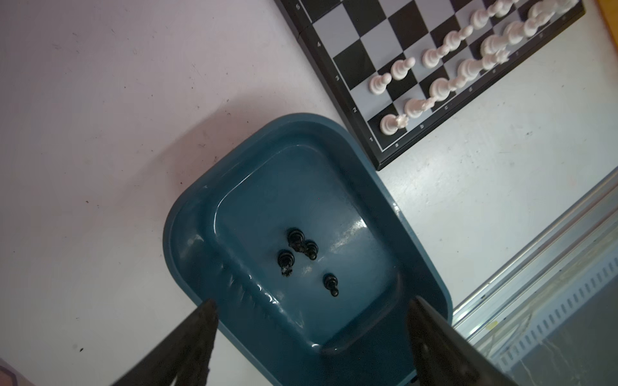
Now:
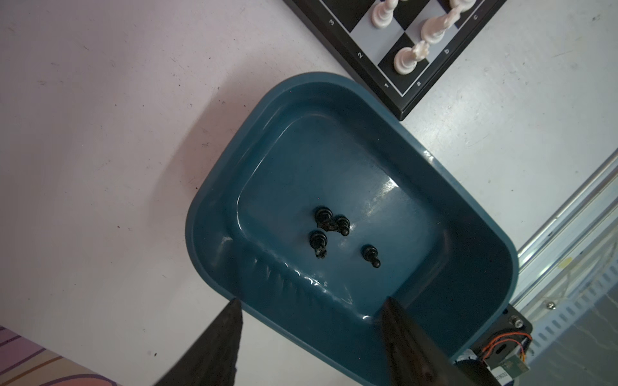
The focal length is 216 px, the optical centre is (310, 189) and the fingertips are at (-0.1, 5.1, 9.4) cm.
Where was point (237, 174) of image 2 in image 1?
[225, 180]
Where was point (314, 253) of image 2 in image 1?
[280, 270]
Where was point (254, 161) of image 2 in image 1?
[244, 172]
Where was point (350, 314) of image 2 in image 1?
[300, 339]
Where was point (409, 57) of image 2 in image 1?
[392, 123]
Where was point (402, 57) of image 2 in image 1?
[387, 121]
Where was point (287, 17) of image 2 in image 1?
[302, 62]
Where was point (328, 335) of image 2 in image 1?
[276, 355]
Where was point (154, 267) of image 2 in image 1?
[112, 252]
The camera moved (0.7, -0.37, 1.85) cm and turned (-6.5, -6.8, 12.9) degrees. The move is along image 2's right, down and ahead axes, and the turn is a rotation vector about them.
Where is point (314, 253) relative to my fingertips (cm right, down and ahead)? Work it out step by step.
Match in image 1: (280, 270)
Lens distortion: small
Without the rotation = (280, 270) rotated by (6.5, 6.8, -12.9) degrees = (322, 245)
Shift in x = 322 − 314 = 8 px, too small to triangulate
Depth by eye ≈ 19.9 cm
Right of the camera ≈ 0.4 cm
Down from the camera ≈ 5.5 cm
From the fingertips = (right, down, depth) − fingertips = (0.4, 5.5, 19.9) − (-0.1, 5.1, 9.4) = (0.5, 0.4, 10.5) cm
Between the fingers? no
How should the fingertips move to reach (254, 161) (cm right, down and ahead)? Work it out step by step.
Match in image 1: (244, 172)
Lens distortion: small
Without the rotation = (244, 172) rotated by (6.5, 6.8, -12.9) degrees = (266, 160)
Shift in x = 266 − 254 = 12 px
Pixels from centre = 266 − 310 = -44 px
Depth = (focal length × move right − pixels from centre × move ahead) ÷ shift = (216 × 0.7 − (-44) × 1.85) ÷ 12 = (151.2 − (-81.4)) ÷ 12 = 232.6 ÷ 12 = 19.4 cm
Right of the camera = (x − centre x) × depth ÷ focal length = (254 − 310) × 19.4 ÷ 216 = -5.0 cm
Down from the camera = (y − centre y) × depth ÷ focal length = (161 − 189) × 19.4 ÷ 216 = -2.5 cm
From the fingertips = (right, down, depth) − fingertips = (-5.0, -2.5, 19.4) − (-0.1, 5.1, 9.4) = (-4.9, -7.6, 10.0) cm
Between the fingers? no
